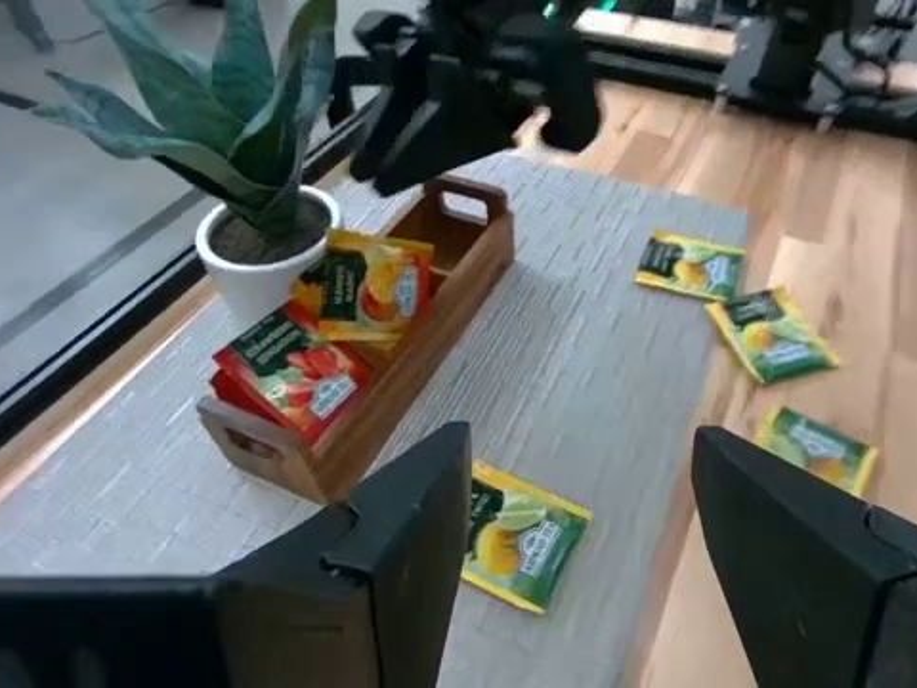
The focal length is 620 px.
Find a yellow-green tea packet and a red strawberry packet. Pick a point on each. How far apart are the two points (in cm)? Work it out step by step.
Yellow-green tea packet: at (526, 524), depth ≈ 34.5 cm
Red strawberry packet: at (300, 375), depth ≈ 34.9 cm
Offset across the image ≈ 15.2 cm
Depth offset = 34.9 - 34.5 = 0.4 cm
Total distance = √(offset across the image² + depth offset²) = √(15.2² + 0.4²) = 15.2 cm
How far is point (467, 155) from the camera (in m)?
0.33
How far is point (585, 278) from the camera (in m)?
0.48
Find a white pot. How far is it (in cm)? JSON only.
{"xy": [255, 285], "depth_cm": 39.0}
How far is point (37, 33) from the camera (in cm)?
281.3
